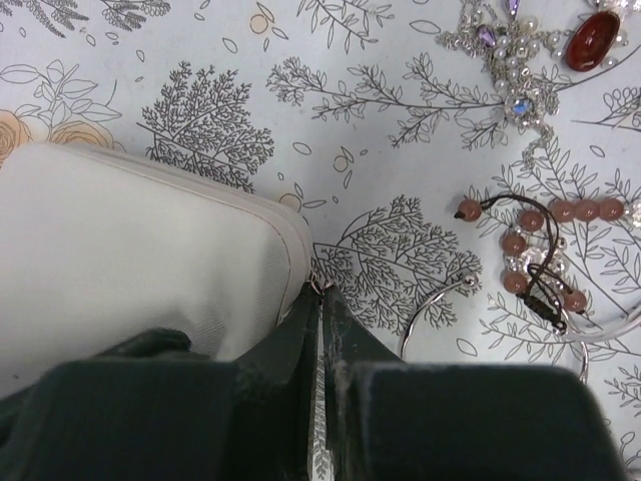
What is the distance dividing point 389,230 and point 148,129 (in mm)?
110

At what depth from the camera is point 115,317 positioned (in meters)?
0.133

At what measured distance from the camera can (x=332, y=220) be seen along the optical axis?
0.508 feet

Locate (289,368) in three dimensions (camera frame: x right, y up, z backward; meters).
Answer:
(-0.006, -0.023, -0.074)

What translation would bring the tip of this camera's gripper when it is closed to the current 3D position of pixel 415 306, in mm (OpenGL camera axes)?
(36, -5, -2)

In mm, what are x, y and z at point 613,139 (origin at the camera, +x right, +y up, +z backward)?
(101, 37, -135)

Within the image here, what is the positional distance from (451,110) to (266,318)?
0.325 ft

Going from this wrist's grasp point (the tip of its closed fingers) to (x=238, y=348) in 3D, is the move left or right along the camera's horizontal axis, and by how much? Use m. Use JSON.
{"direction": "left", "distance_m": 0.026}

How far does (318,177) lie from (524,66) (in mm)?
83

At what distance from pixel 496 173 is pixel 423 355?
0.074 metres

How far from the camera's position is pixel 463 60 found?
0.465 feet

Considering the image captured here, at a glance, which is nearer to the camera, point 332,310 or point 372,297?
point 332,310

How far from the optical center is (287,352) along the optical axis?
0.084 meters

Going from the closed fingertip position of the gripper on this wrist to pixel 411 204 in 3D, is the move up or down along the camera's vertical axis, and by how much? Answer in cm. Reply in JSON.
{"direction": "up", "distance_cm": 3.4}

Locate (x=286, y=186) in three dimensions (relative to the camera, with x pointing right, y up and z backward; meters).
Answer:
(-0.015, 0.023, -0.157)

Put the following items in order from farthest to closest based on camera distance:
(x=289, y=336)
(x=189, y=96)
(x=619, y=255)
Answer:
1. (x=189, y=96)
2. (x=619, y=255)
3. (x=289, y=336)

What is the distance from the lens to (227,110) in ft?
0.521

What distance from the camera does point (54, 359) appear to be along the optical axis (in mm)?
142

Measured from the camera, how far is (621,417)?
0.464 ft

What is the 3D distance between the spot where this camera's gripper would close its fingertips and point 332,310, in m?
0.035

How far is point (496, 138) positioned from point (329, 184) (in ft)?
0.209

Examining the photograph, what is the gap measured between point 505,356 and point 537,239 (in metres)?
0.045

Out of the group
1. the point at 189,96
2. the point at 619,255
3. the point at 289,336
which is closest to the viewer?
the point at 289,336

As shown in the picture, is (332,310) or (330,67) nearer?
(332,310)

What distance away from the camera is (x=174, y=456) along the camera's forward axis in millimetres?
30

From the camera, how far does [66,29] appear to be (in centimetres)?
16.9

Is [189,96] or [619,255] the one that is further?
[189,96]
